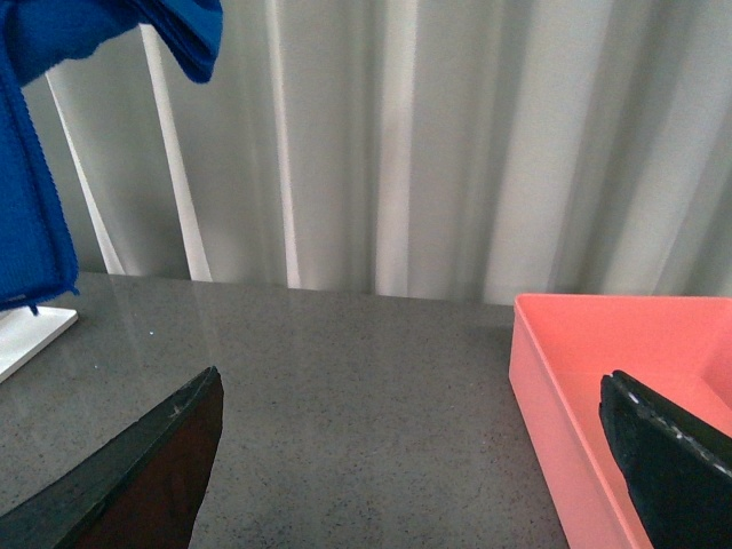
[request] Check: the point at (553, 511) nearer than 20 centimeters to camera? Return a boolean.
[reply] false
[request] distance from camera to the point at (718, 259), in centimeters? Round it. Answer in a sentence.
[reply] The distance from the camera to the point at (718, 259) is 64 centimeters.
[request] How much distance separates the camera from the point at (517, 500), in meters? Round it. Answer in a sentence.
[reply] The distance between the lens and the point at (517, 500) is 0.40 meters.
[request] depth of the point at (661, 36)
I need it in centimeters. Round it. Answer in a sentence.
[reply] The point at (661, 36) appears at a camera distance of 51 centimeters.
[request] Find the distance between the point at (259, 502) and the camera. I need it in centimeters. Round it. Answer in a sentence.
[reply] From where the picture was taken, the point at (259, 502) is about 40 centimeters away.
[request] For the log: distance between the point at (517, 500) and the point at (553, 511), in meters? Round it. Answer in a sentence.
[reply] The direct distance between the point at (517, 500) and the point at (553, 511) works out to 0.03 meters.
